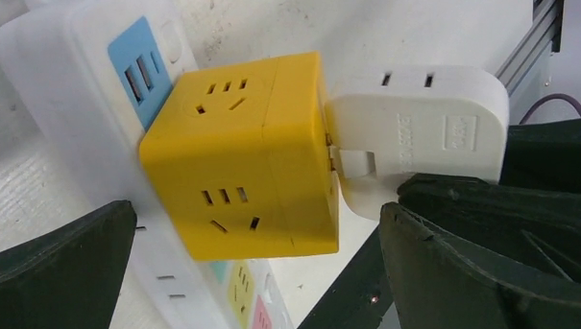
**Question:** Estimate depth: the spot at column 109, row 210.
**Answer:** 12.9 cm

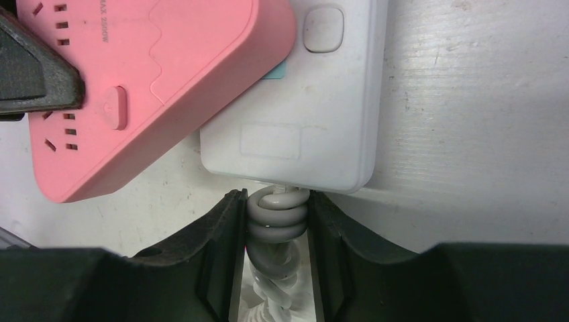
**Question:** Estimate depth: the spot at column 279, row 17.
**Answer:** 9.5 cm

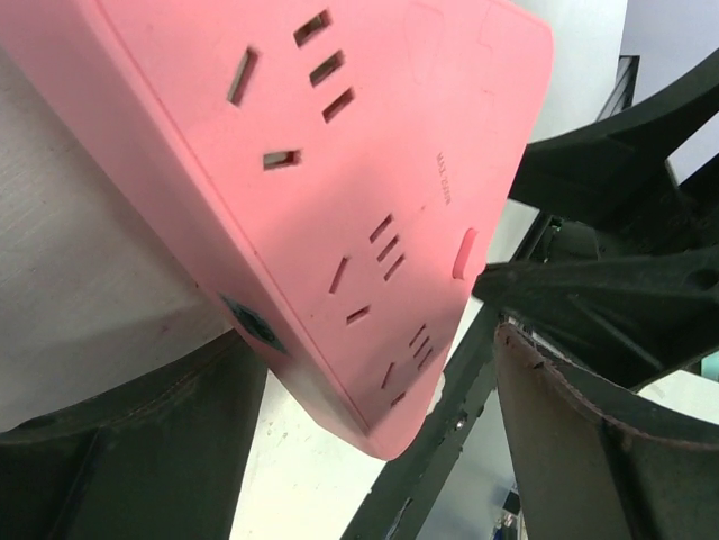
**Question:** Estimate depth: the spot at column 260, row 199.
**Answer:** 7.5 cm

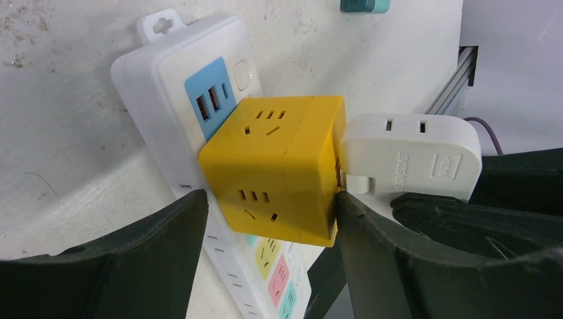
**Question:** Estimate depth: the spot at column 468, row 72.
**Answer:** 59.7 cm

